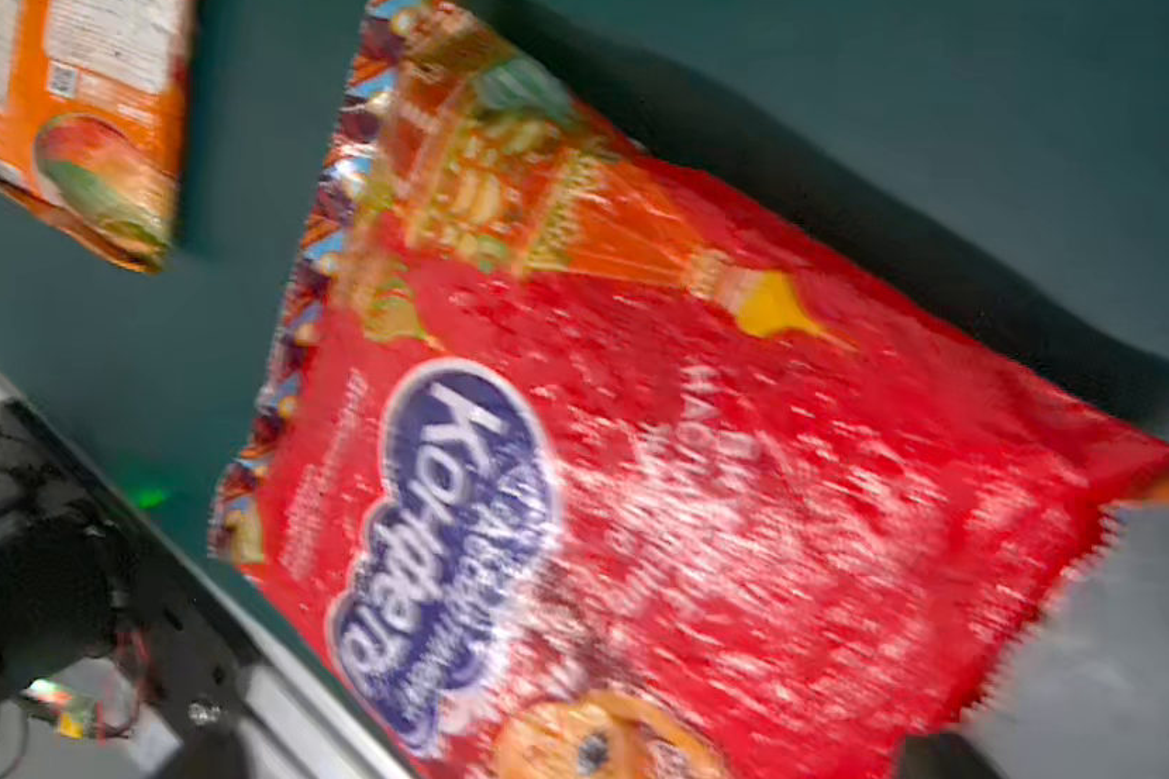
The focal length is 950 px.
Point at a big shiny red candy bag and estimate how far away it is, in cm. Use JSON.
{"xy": [649, 509], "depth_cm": 24.0}
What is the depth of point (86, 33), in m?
0.392
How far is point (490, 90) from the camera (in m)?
0.276
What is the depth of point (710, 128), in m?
0.269
